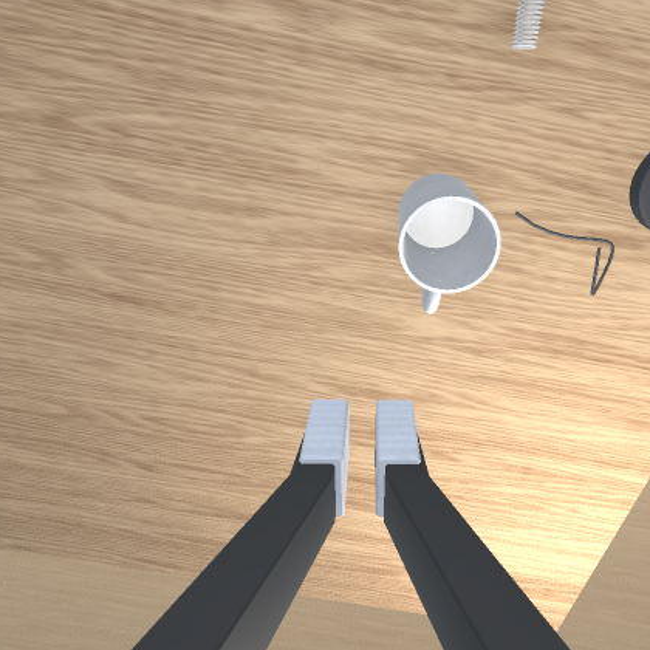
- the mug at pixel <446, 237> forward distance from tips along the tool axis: 318 millimetres.
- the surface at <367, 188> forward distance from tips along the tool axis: 326 millimetres.
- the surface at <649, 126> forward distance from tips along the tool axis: 313 millimetres.
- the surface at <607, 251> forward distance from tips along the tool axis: 313 millimetres.
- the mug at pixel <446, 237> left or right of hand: Right.
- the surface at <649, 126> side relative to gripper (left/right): Right.
